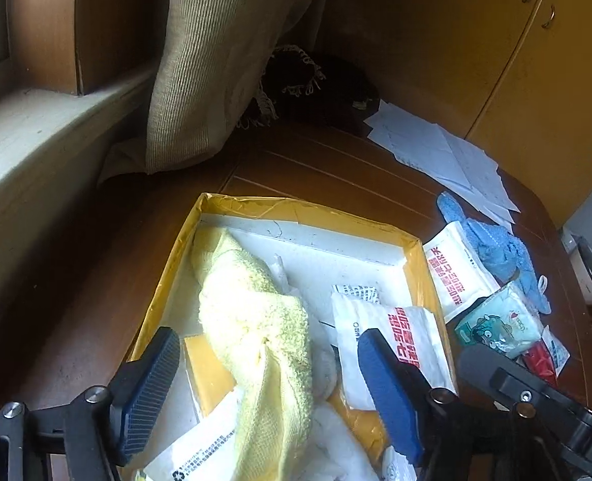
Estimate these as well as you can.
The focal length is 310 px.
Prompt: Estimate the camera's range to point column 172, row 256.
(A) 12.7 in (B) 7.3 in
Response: (B) 7.3 in

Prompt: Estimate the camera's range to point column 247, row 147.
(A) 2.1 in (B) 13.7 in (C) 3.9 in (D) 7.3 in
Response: (B) 13.7 in

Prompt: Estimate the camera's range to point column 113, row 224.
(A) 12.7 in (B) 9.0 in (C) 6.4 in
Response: (B) 9.0 in

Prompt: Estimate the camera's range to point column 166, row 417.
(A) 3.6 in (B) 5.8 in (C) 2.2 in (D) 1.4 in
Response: (B) 5.8 in

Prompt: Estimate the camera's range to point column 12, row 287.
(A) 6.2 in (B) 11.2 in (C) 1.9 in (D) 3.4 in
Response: (A) 6.2 in

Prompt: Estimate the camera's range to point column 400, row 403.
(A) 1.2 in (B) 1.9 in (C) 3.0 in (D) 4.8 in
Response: (C) 3.0 in

